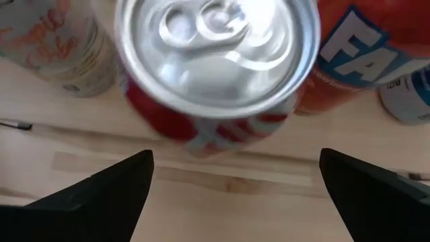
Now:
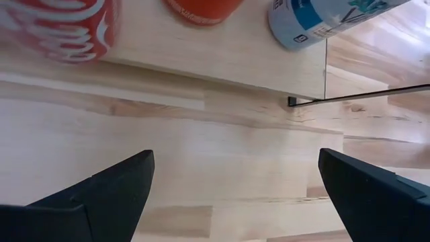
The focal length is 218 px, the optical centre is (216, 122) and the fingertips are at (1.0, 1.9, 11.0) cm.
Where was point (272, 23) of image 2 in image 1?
[386, 101]
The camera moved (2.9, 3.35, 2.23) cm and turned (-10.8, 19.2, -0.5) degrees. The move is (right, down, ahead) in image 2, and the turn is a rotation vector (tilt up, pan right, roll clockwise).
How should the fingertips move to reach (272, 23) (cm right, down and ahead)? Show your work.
Match in image 1: (386, 101)
Lens distortion: small
Corrected for the turn = (386, 101) rotated by (10.8, -19.2, 0.5) degrees = (294, 66)
Parallax in y = 66 − 23 = 43 px
Pixels from centre = 66 − 122 = -56 px
Depth = (focal length × move down − pixels from centre × move ahead) / parallax = (218 × 3.35 − (-56) × 2.23) / 43 = (730.3 − (-124.88)) / 43 = 855.18 / 43 = 19.9 cm
Right of the camera = (x − centre x) × depth / focal length = (272 − 216) × 19.9 / 218 = 5.1 cm
Down from the camera = (y − centre y) × depth / focal length = (23 − 122) × 19.9 / 218 = -9.0 cm
Offset = (right, down, depth) − fingertips = (5.1, -9.0, 19.9) − (1.0, 1.9, 11.0) = (4.1, -10.9, 8.9) cm
Between the fingers? no
